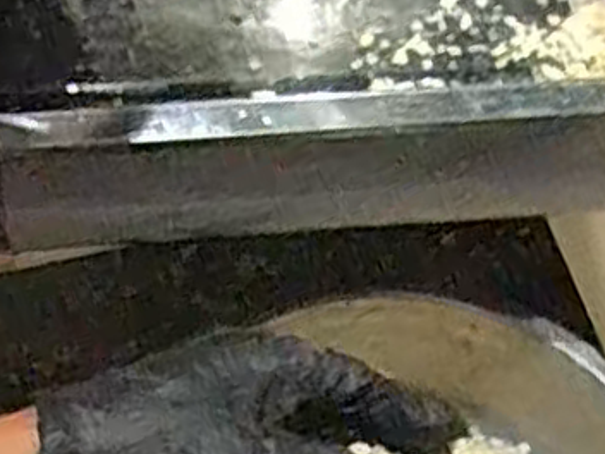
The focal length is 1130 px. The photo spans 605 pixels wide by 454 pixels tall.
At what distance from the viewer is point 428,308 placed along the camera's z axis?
469 mm

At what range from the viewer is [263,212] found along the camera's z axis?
39.3cm

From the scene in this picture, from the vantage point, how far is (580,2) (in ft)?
1.429

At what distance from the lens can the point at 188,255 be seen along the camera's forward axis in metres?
0.543

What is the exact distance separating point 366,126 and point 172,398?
105mm

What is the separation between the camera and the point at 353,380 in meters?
0.400

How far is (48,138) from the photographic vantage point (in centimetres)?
34.3

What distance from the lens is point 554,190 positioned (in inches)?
15.86

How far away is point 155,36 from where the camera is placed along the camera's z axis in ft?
1.372

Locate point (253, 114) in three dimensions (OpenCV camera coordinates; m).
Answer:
(-0.015, -0.034, 0.350)

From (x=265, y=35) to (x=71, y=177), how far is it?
0.324ft

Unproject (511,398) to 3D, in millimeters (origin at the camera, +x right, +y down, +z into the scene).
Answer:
(91, 74, 483)

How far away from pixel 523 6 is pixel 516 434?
184mm

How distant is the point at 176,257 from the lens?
543 mm

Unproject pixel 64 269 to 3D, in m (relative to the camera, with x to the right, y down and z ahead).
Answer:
(-0.113, 0.020, 0.540)
